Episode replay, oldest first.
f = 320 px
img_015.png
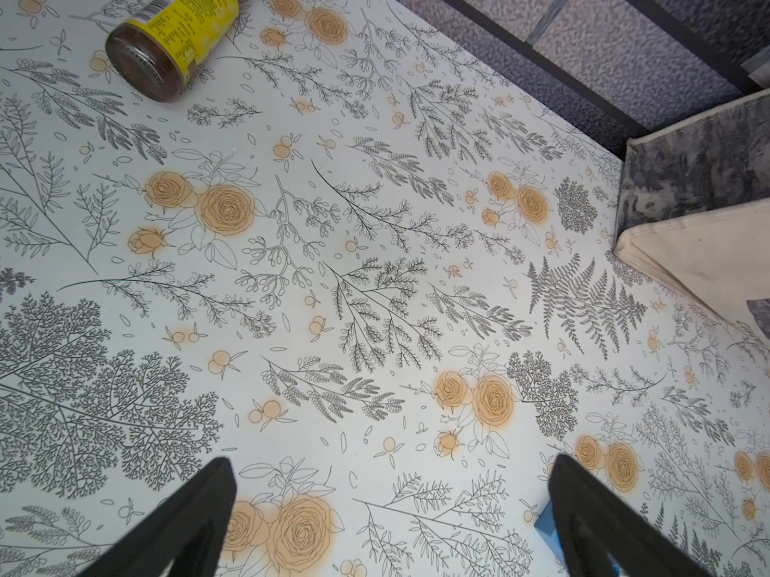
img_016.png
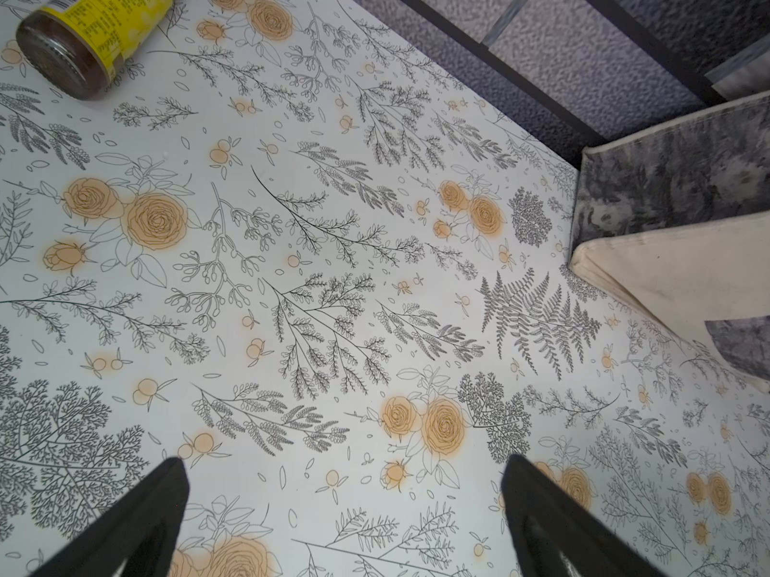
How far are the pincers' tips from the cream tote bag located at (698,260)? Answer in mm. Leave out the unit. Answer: 368
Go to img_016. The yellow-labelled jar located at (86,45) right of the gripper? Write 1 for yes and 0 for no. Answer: 0
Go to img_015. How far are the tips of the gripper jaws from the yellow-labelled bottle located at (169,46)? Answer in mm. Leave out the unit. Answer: 279
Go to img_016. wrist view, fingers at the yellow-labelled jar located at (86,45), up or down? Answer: up
